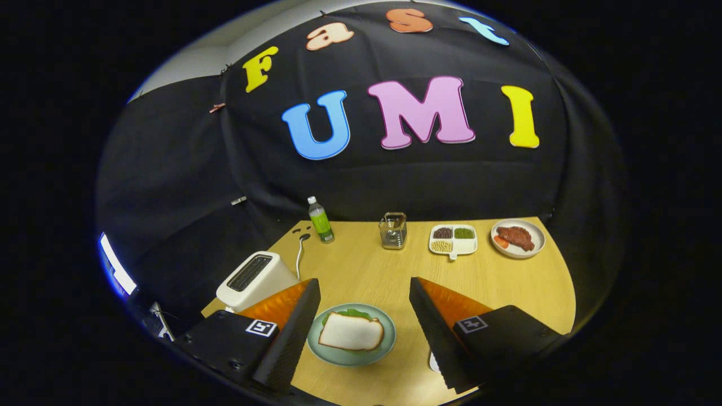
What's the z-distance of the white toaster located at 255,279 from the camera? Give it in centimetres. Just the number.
33.4

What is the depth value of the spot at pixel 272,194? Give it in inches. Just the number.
39.4

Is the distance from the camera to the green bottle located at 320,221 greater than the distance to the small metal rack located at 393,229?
yes

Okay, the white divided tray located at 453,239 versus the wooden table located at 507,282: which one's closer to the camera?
wooden table

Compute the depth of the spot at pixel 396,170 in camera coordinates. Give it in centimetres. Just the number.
68.4

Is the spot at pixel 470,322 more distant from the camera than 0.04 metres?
yes

